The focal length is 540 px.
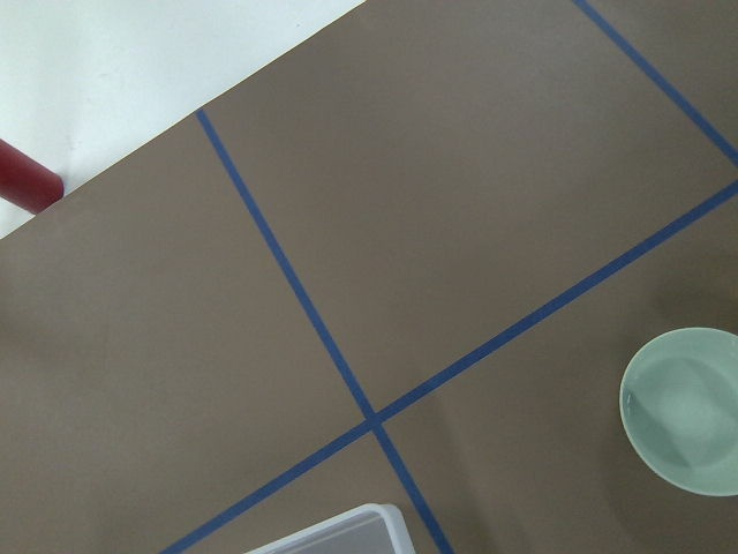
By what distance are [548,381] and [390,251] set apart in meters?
0.183

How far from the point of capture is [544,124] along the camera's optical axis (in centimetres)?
51.9

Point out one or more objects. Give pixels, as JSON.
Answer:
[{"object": "red cylinder", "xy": [25, 178]}]

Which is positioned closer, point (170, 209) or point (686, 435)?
point (686, 435)

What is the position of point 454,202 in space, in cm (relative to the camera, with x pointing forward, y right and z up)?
(51.4, 8.2, 7.4)

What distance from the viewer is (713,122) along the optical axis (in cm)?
48.6

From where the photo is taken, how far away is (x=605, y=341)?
45.4cm

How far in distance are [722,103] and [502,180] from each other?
0.687 ft

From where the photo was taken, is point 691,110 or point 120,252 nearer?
point 691,110

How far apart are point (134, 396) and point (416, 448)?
0.915ft

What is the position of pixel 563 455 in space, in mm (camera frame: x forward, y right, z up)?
(435, 157, -142)

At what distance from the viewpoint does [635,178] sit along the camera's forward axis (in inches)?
19.16

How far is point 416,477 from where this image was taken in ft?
1.484

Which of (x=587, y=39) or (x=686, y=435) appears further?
(x=587, y=39)

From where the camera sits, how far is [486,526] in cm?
43.1

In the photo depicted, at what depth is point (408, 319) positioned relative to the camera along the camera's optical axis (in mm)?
491

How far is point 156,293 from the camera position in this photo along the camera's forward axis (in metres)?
0.549

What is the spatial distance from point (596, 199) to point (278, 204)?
1.006ft
